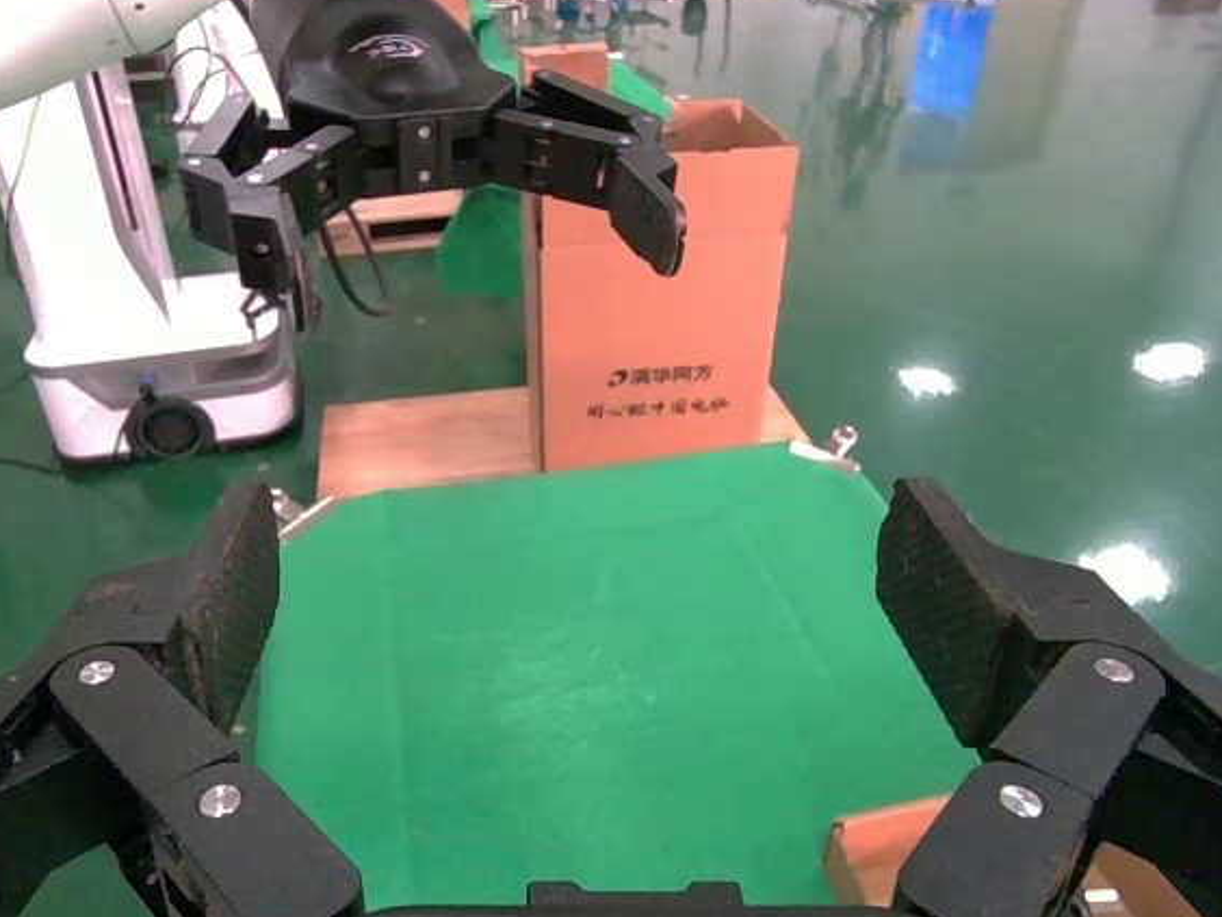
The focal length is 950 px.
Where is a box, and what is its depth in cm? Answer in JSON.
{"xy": [648, 343], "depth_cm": 149.8}
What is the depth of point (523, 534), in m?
0.87
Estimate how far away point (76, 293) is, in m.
1.97
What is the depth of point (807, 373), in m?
2.18
